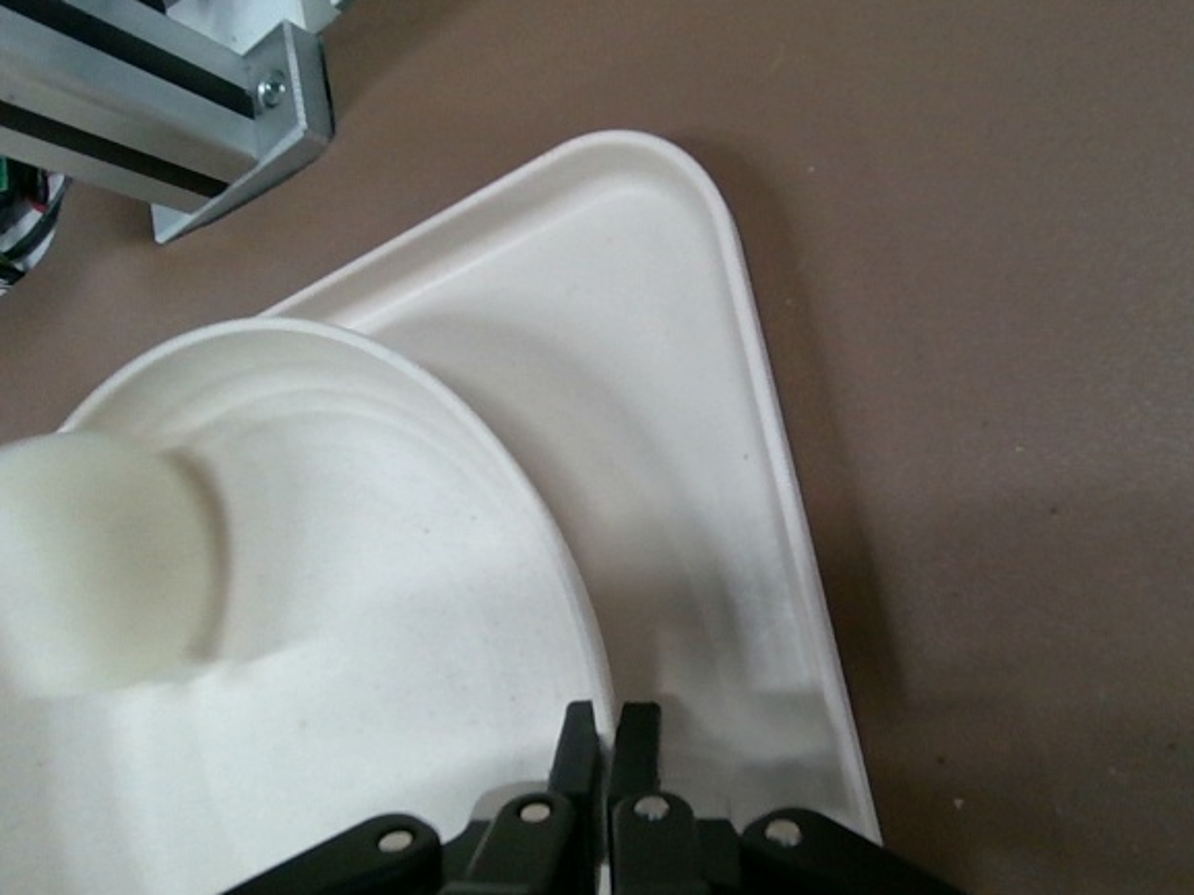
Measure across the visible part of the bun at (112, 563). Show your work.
Physical size ≈ 6.0 cm
Edges: (112, 437), (112, 689)
Size in the image = 689 - 437 = 252 px
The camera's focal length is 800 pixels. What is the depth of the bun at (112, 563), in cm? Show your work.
Distance = focal length * physical size / size in the image = 800 * 6.0 / 252 = 19.0 cm
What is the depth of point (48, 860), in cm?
20.6
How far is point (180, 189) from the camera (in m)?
0.235
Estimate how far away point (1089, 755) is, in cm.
13.2
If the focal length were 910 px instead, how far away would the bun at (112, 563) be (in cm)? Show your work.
Distance = focal length * physical size / size in the image = 910 * 6.0 / 252 = 21.7 cm
